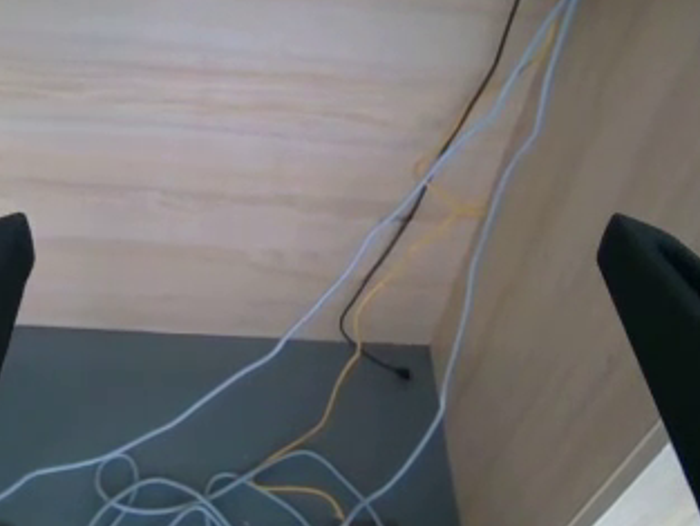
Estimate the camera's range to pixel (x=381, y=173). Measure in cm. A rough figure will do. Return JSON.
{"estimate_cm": 103}
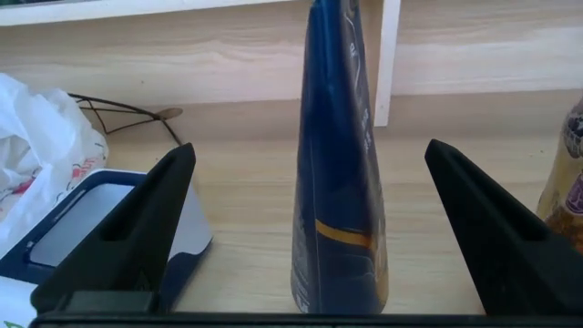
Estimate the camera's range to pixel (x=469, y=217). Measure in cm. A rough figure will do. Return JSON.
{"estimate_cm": 9}
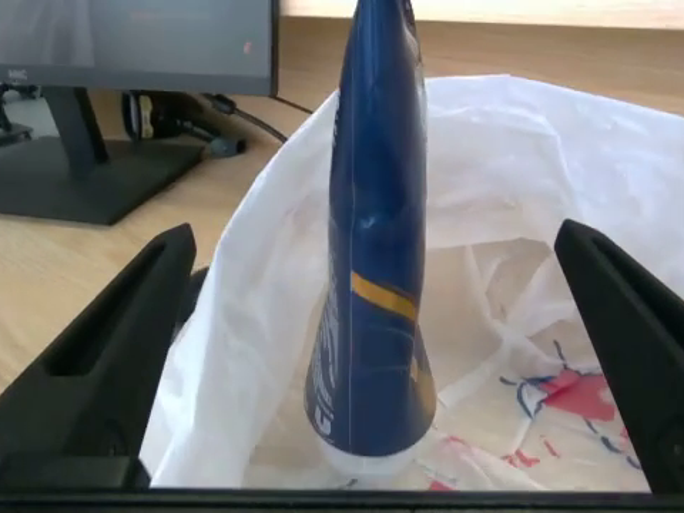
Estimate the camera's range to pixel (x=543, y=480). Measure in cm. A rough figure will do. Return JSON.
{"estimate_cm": 20}
